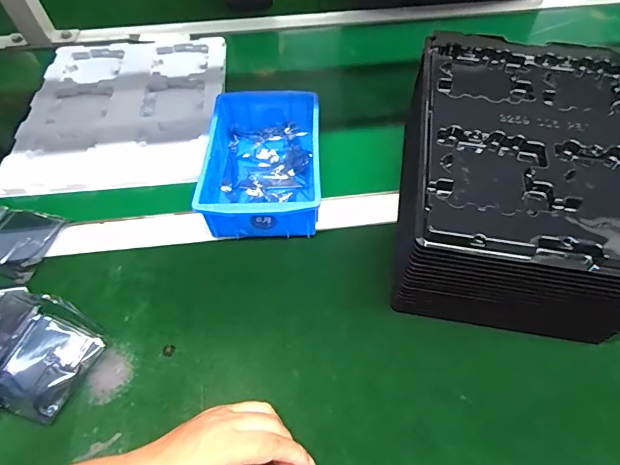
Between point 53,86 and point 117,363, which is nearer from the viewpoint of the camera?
point 117,363

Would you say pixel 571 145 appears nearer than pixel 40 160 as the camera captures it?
Yes

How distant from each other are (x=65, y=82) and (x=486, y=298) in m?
0.68

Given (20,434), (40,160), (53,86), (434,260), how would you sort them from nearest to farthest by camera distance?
(434,260) < (20,434) < (40,160) < (53,86)

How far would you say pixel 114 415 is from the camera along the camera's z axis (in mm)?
362

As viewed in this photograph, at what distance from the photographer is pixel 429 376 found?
369 millimetres

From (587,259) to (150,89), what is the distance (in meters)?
0.61

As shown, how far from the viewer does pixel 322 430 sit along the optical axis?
34.7cm

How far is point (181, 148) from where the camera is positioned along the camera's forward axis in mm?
557

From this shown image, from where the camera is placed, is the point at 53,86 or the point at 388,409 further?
the point at 53,86

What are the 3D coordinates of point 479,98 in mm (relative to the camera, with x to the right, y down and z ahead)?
(167, -132, 390)

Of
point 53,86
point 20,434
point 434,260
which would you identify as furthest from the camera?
point 53,86

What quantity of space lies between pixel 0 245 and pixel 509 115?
22.33 inches

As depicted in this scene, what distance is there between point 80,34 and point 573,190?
0.82 metres

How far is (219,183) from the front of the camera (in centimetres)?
50.2

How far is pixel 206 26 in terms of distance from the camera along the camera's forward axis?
0.74 m

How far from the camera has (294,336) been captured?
1.294 ft

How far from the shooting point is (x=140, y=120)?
58.0 centimetres

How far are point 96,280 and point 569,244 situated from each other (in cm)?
44.6

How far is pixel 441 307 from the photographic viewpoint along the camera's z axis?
381 mm

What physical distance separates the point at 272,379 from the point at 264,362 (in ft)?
0.06

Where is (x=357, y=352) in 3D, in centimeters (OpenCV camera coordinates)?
(4.6, 11.5, 38.4)

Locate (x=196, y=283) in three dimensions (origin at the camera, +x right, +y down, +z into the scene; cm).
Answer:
(-12.3, 5.6, 43.8)
